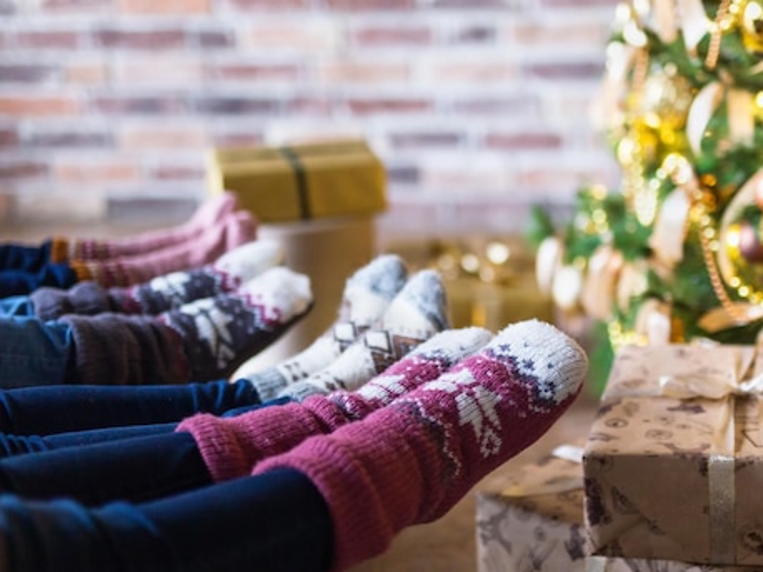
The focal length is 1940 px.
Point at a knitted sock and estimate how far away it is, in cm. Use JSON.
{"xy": [437, 437], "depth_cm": 168.3}
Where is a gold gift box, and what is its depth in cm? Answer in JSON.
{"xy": [302, 180], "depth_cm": 263.7}
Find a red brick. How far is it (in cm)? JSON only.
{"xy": [140, 39], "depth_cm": 349.8}
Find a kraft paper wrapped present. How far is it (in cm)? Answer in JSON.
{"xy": [717, 457], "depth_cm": 180.2}
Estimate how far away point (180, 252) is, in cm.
219.3
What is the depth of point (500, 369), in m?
1.76
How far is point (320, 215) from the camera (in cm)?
266.4
